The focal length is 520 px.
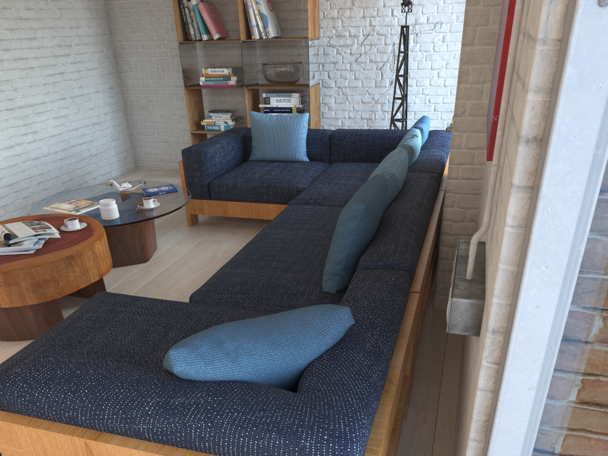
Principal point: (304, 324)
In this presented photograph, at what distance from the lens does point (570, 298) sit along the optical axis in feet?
2.60

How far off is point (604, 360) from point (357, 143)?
411 cm

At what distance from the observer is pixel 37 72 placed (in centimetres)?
469

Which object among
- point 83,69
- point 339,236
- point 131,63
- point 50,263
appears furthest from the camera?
point 131,63

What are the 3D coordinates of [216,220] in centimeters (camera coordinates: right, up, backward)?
(-76, 90, -447)

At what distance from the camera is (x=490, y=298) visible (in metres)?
1.08

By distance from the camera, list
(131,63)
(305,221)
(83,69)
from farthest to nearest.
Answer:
1. (131,63)
2. (83,69)
3. (305,221)

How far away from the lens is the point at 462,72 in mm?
2374

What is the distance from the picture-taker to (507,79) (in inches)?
42.9

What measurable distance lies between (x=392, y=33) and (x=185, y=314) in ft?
13.1

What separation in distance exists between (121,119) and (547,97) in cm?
595

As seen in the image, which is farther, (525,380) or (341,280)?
(341,280)

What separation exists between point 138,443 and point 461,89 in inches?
83.3

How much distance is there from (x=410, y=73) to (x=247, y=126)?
165 centimetres

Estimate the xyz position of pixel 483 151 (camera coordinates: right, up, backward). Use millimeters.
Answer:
(868, 841, -2511)

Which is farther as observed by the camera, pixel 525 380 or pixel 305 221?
pixel 305 221

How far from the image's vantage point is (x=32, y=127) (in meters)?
4.70

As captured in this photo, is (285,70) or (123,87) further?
(123,87)

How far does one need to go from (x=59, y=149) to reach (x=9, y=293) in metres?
3.05

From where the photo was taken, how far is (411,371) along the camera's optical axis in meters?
2.12

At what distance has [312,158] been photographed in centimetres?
455

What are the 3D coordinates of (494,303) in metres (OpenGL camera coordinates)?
(0.38, 0.04, -1.02)

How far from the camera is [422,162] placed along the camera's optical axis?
330cm
